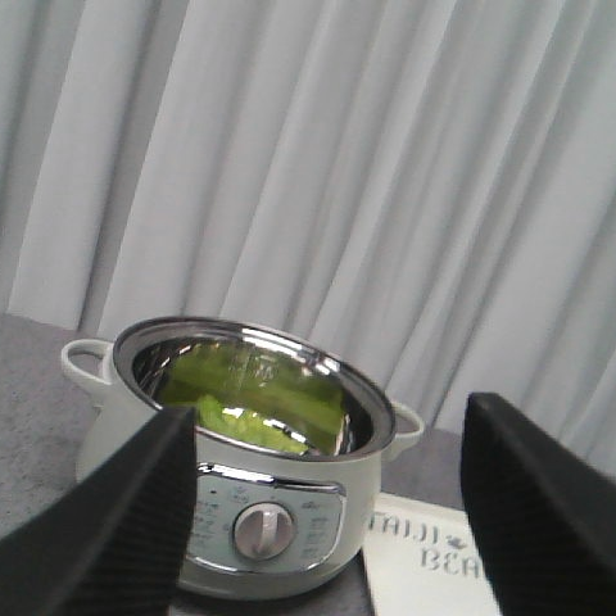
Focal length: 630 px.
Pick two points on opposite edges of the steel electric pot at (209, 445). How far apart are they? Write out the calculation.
True size ≈ 26.0 cm
Edges: (61, 365), (365, 529)
Size in pixels = sqrt((365 - 61)^2 + (529 - 365)^2) = 345 px
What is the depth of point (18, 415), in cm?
60.2
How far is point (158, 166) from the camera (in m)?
0.773
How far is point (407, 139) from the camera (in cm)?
77.5
